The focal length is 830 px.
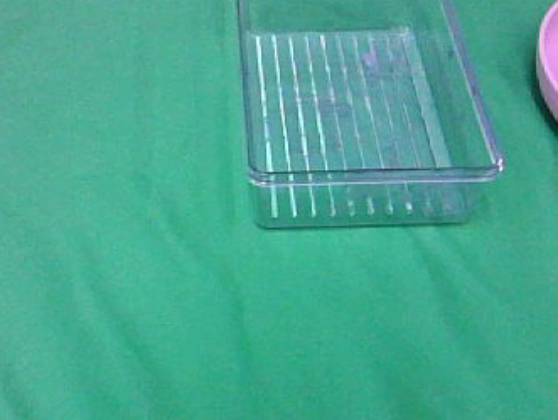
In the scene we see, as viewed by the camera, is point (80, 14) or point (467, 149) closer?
point (467, 149)

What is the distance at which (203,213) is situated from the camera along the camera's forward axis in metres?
0.466

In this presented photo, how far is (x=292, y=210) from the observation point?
0.464m

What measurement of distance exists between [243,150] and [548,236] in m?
0.181

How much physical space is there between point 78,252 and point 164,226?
4.9cm

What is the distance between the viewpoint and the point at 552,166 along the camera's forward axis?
0.505m

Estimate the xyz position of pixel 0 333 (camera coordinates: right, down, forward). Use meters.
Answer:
(-0.138, 0.061, 0.408)

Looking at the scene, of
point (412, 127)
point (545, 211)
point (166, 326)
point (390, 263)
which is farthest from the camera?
point (412, 127)

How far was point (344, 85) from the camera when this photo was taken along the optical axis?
543 millimetres

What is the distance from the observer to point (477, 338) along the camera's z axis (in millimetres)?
424

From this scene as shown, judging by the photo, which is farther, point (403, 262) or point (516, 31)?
point (516, 31)

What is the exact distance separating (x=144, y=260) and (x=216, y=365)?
7.5 cm

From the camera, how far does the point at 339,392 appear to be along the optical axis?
399 millimetres

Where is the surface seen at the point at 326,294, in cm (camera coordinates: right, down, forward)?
(2.5, 4.4, 43.5)

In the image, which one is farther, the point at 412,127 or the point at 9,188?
the point at 412,127

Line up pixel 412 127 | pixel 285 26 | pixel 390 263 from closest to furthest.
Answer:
pixel 390 263 < pixel 412 127 < pixel 285 26

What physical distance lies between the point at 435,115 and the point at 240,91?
0.125 metres

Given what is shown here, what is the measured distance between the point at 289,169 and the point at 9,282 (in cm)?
17.1

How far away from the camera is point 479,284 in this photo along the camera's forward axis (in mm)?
446

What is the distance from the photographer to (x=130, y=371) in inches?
15.70

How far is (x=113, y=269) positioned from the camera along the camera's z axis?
1.437ft

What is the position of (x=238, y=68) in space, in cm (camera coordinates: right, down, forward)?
(-2.7, -9.4, 55.1)
